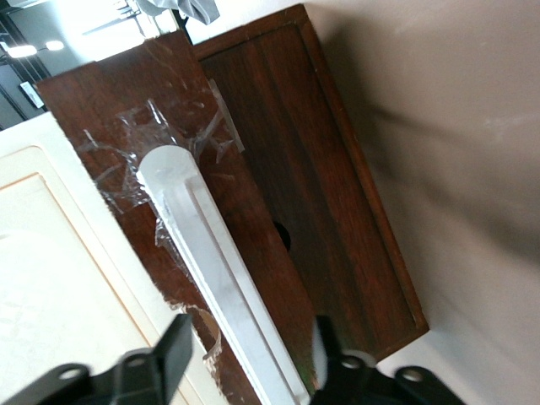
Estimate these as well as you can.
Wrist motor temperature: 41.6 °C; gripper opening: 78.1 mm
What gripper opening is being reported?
The gripper opening is reported as 78.1 mm.
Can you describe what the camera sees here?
A long white bar with a rounded end lies across dark reddish-brown wood that has clear, crinkled tape or plastic stuck to it. A framed dark wood panel is beside it, with a cream-coloured panel on the left and a plain pale surface on the right. Two black gripper fingers reach in from the bottom edge.
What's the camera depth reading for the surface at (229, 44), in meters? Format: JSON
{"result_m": 0.279}
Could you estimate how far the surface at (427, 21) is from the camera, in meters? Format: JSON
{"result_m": 0.177}
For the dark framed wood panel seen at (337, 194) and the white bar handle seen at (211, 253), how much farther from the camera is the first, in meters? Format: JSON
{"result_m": 0.142}
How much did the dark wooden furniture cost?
Can't tell from the photo.
